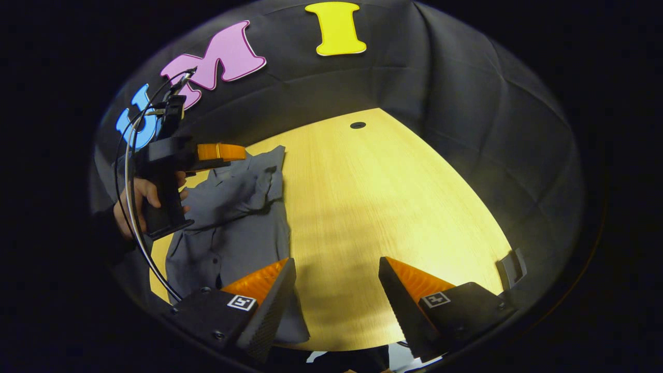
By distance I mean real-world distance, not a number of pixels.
The distance from the spot at (x=318, y=101) to the spot at (x=247, y=168) is 375 millimetres.
The spot at (x=418, y=109) has a depth from the camera of 499 millimetres.
The estimated distance from the spot at (x=285, y=80) to the spot at (x=276, y=282) is 595 millimetres.
The distance from the camera to the spot at (x=318, y=101) exceeds that to the spot at (x=276, y=282) by 437 millimetres.
A straight line from the spot at (x=417, y=167) to the spot at (x=418, y=109) would be 368 millimetres long.
Comparing the spot at (x=417, y=167) with the spot at (x=247, y=168), the nearer to the camera is the spot at (x=417, y=167).
